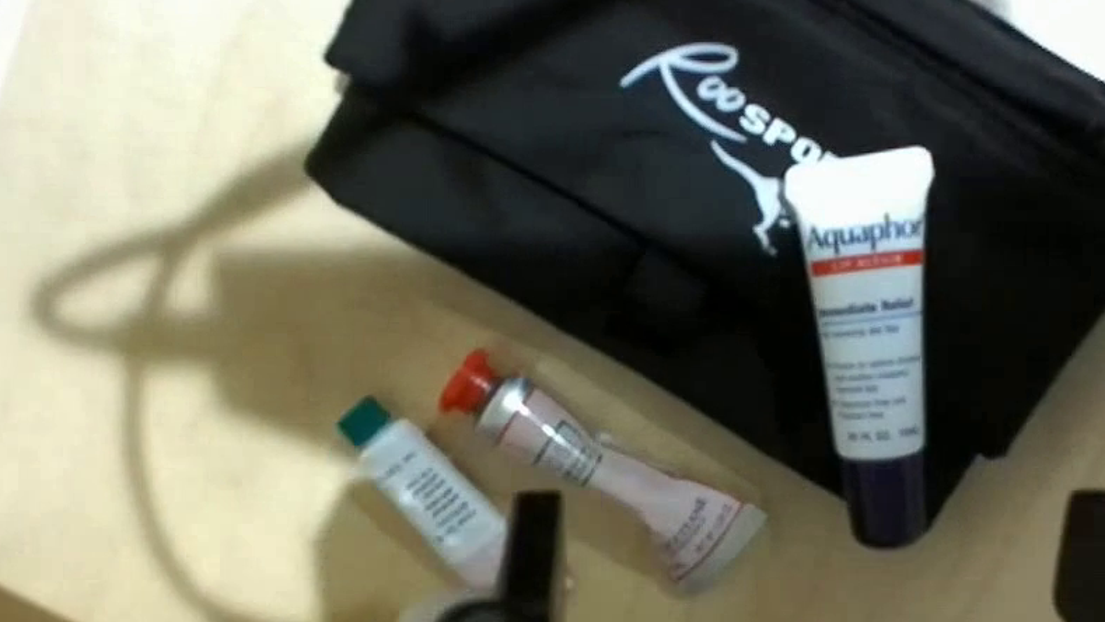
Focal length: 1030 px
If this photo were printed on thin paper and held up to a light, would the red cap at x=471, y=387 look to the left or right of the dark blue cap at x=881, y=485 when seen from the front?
left
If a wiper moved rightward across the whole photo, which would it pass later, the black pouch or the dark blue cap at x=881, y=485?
the dark blue cap
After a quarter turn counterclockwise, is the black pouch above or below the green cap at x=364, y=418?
above
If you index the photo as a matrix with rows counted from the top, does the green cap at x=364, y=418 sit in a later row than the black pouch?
yes
